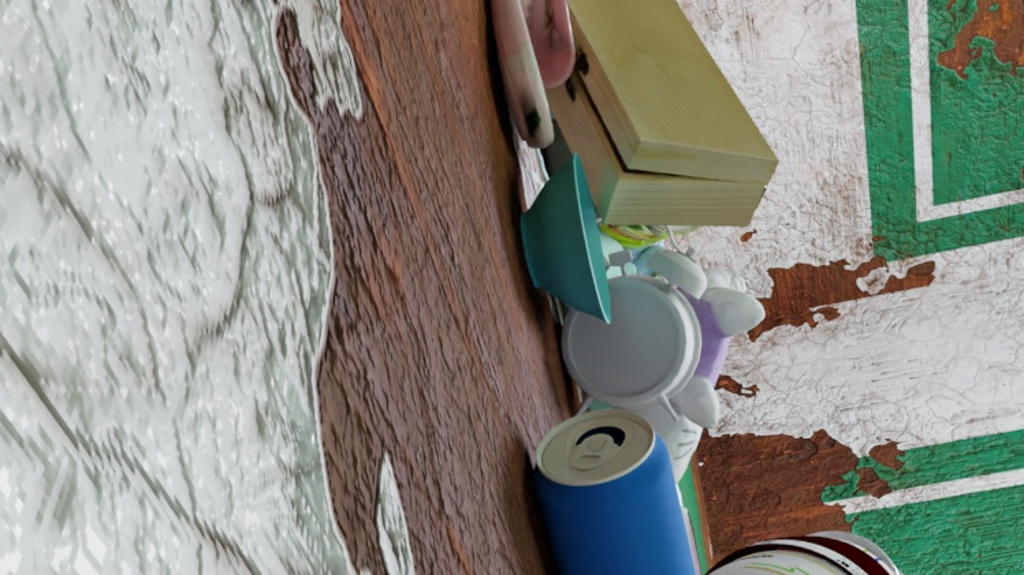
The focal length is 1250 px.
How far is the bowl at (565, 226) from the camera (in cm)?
87.6
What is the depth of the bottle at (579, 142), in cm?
108.5
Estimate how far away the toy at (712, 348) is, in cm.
106.5
